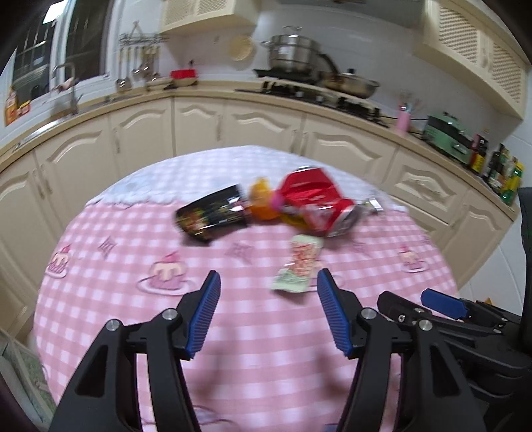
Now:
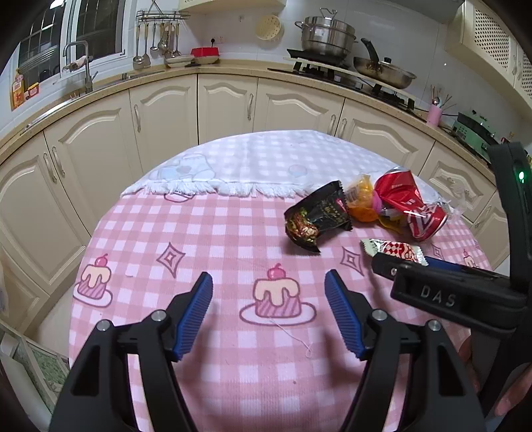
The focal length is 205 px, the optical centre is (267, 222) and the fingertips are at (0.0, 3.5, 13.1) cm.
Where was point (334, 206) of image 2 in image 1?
[228, 206]
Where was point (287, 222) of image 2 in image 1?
[180, 220]
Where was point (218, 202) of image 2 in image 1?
[147, 208]
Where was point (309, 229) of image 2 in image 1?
[199, 224]
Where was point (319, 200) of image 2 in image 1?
[213, 201]
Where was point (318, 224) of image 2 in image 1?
[208, 221]
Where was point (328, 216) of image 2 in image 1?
[220, 214]
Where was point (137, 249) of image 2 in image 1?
[88, 241]
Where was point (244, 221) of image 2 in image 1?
[160, 221]
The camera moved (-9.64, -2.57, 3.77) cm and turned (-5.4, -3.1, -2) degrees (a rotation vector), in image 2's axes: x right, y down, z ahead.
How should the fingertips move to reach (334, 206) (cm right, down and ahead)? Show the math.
Same point in image 1: (228, 206)
Lens distortion: small
With the camera's turn undone = (228, 206) rotated by (5.4, 3.1, 2) degrees = (240, 185)
Shift in x = 240 − 334 = -94 px
Pixels from centre = 240 − 267 = -27 px
Depth = (focal length × move right − pixels from centre × move ahead) ÷ shift = (205 × (-9.64) − (-27) × 3.77) ÷ (-94) = (-1976.2 − (-101.79)) ÷ (-94) = -1874.41 ÷ (-94) = 19.9 cm
Right of the camera ≈ 6.7 cm
Down from the camera ≈ -1.6 cm
Offset = (right, down, depth) − fingertips = (6.7, -1.6, 19.9) − (0.0, 3.5, 13.1) = (6.7, -5.1, 6.8) cm
Between the fingers? no
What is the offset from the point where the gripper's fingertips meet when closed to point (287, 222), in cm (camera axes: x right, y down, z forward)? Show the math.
Same point in image 1: (180, 220)
Lens distortion: too large to triangulate
Depth by eye ≈ 16.1 cm
Right of the camera = (x − centre x) × depth ÷ focal length = (287 − 267) × 16.1 ÷ 205 = 1.6 cm
Down from the camera = (y − centre y) × depth ÷ focal length = (222 − 222) × 16.1 ÷ 205 = 0.0 cm
Offset = (right, down, depth) − fingertips = (1.6, 0.0, 16.1) − (0.0, 3.5, 13.1) = (1.6, -3.5, 3.0) cm
Between the fingers? no
